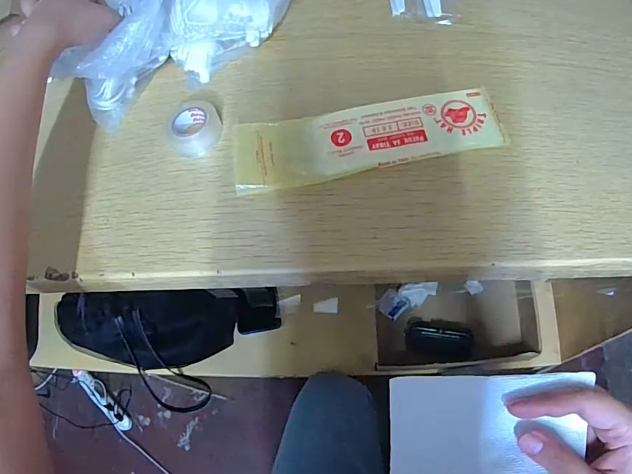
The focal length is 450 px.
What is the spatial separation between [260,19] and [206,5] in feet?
0.165

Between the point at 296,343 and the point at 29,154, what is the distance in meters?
0.559

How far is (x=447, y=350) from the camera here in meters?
0.684

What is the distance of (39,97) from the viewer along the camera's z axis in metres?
0.257

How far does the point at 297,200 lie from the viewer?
0.305 meters

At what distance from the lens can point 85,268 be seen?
1.005 feet

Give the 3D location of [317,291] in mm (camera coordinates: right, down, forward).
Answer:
(3, 97, 792)

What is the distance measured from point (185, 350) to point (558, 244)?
23.41 inches

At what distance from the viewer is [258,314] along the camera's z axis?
0.761 meters

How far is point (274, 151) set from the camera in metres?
0.315

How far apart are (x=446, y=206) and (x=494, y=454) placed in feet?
0.536

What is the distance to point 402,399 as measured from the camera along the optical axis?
0.244 meters

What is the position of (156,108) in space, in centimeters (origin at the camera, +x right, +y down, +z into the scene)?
(-14.2, -11.7, 36.8)

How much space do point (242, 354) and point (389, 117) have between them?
1.780ft

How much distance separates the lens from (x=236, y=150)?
1.052 feet

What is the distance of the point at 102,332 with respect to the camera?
2.180ft

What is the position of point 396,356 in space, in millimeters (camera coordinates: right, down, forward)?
(127, 190, 683)
